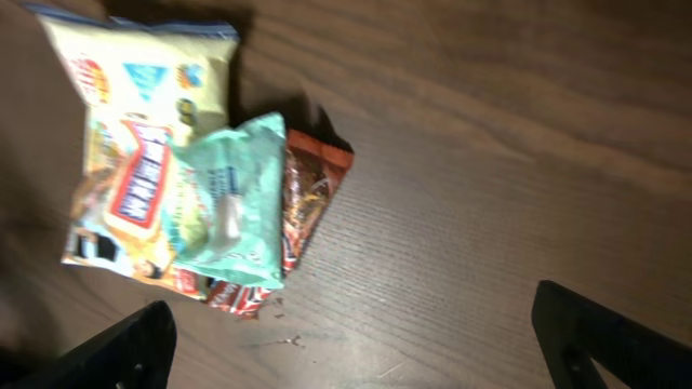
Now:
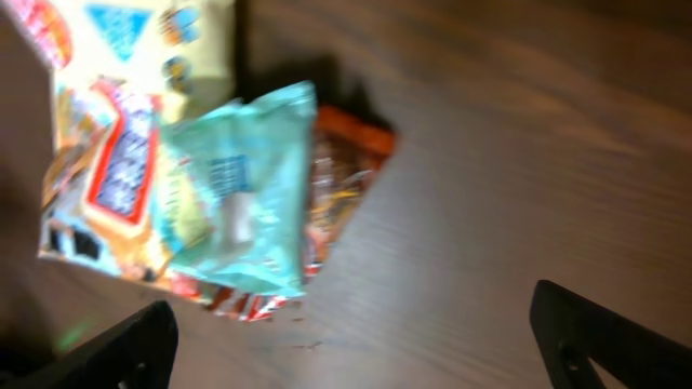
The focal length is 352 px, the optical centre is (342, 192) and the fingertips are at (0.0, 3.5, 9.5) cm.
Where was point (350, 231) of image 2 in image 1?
[319, 232]
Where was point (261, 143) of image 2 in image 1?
[247, 157]
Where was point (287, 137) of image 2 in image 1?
[266, 153]
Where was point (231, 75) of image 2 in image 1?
[226, 111]
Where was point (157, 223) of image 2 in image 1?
[165, 226]
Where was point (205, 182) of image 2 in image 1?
[205, 187]
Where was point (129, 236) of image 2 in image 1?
[142, 238]
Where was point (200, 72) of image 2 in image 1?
[203, 109]
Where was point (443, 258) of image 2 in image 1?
[397, 252]
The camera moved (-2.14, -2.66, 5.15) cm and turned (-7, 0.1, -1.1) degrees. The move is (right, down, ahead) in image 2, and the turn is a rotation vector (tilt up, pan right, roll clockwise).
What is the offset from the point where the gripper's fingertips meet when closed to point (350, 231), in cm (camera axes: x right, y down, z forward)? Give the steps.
Same point in image 1: (319, 232)
Lens distortion: small
Corrected for the turn = (319, 232) rotated by (7, -0.1, 1.1) degrees = (318, 188)
Disparity in y = 188 − 231 = -43 px
Pixels from centre = 188 − 192 = -4 px
Depth = (focal length × move down − pixels from centre × move ahead) / disparity = (352 × (-2.66) − (-4) × 5.15) / (-43) = (-936.32 − (-20.6)) / (-43) = -915.72 / (-43) = 21.3 cm
Right of the camera = (x − centre x) × depth / focal length = (350 − 342) × 21.3 / 352 = 0.5 cm
Down from the camera = (y − centre y) × depth / focal length = (231 − 192) × 21.3 / 352 = 2.4 cm
From the fingertips = (right, down, depth) − fingertips = (0.5, 2.4, 21.3) − (0.0, 3.5, 9.5) = (0.5, -1.1, 11.8) cm
Would the fingertips close on that exact spot? no
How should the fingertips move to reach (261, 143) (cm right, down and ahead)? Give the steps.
Same point in image 1: (247, 157)
Lens distortion: small
Corrected for the turn = (247, 157) rotated by (7, -0.1, 1.1) degrees = (246, 111)
Disparity in y = 111 − 143 = -32 px
Pixels from centre = 111 − 192 = -81 px
Depth = (focal length × move down − pixels from centre × move ahead) / disparity = (352 × (-2.66) − (-81) × 5.15) / (-32) = (-936.32 − (-417.15)) / (-32) = -519.17 / (-32) = 16.2 cm
Right of the camera = (x − centre x) × depth / focal length = (261 − 342) × 16.2 / 352 = -3.7 cm
Down from the camera = (y − centre y) × depth / focal length = (143 − 192) × 16.2 / 352 = -2.3 cm
From the fingertips = (right, down, depth) − fingertips = (-3.7, -2.3, 16.2) − (0.0, 3.5, 9.5) = (-3.7, -5.8, 6.7) cm
Would the fingertips close on that exact spot? no
